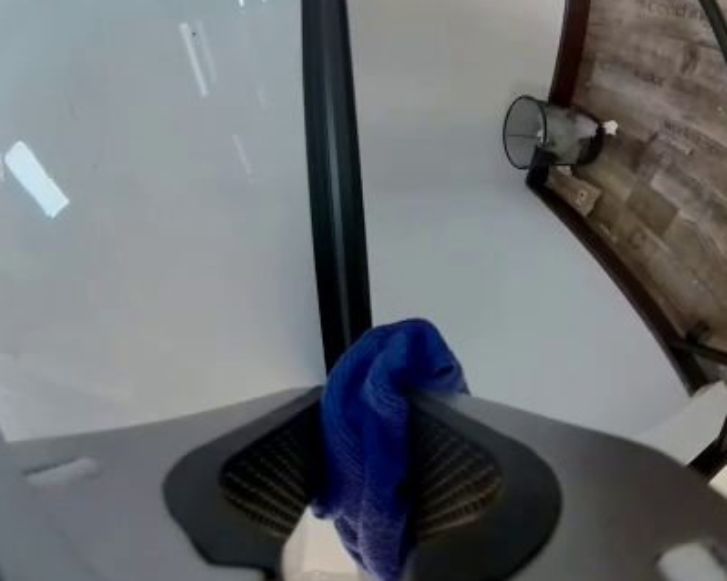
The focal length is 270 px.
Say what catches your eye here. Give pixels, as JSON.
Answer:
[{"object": "whiteboard", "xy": [108, 150]}]

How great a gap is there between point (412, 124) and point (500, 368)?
0.736 meters

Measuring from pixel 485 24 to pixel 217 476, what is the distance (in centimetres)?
100.1

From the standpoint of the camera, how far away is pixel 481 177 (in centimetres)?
90.9

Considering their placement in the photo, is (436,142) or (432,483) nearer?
(432,483)

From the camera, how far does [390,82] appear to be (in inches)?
26.28

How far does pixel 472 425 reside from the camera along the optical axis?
7.6 centimetres

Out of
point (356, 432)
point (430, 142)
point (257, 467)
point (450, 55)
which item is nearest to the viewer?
point (257, 467)

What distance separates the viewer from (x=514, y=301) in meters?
0.612

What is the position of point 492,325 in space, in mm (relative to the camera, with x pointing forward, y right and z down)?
(575, 281, 80)

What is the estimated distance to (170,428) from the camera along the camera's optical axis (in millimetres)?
66

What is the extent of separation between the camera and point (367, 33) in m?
0.557

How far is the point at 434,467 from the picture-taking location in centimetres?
8.7

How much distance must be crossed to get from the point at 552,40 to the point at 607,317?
842 mm

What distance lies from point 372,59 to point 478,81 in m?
0.337

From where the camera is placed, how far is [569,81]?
653 mm

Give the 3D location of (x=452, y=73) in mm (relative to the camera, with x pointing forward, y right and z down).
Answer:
(648, 273, -636)
